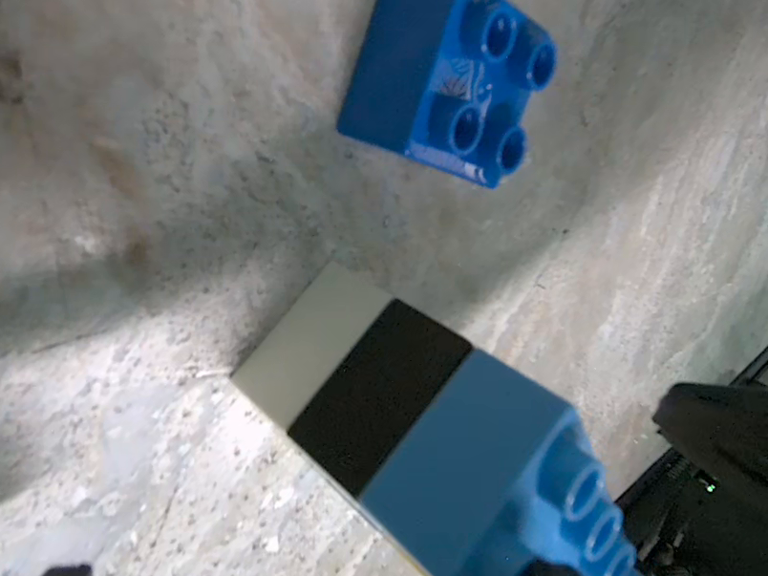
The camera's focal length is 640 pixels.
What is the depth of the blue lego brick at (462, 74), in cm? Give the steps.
Physical size ≈ 3.5 cm
Opposite edges: (364, 40), (529, 97)
Apparent size = √((529 − 364)² + (97 − 40)²) = 175 px
Depth = focal length × physical size ÷ apparent size = 640 × 3.5 ÷ 175 = 12.8 cm
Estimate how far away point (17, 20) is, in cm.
8.7
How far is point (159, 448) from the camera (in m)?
0.124
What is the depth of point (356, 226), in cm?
13.9
